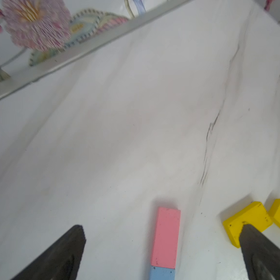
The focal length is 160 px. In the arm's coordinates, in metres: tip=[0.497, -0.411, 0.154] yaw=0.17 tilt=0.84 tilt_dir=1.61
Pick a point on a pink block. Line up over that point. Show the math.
Pink block: pixel (165, 237)
Spot straight below the gripper: (149, 220)
Gap right in the picture ≈ 0.020 m
Gap up in the picture ≈ -0.018 m
Picture right, in the arm's axes = (cos(yaw), sin(yaw)) = (cos(0.17), sin(0.17)) = (0.986, 0.169)
Picture up, in the arm's axes = (-sin(yaw), cos(yaw)) = (-0.169, 0.986)
Move = gap right × picture right + gap up × picture up = 0.020 × (0.986, 0.169) + (-0.018) × (-0.169, 0.986) = (0.023, -0.014) m
New position = tip + move = (0.497, -0.411) + (0.023, -0.014) = (0.520, -0.425) m
Length of the move = √(0.023² + (-0.014)²) = 0.027 m
Already lined up (within 0.02 m)? 0.027 ≥ 0.02, so no
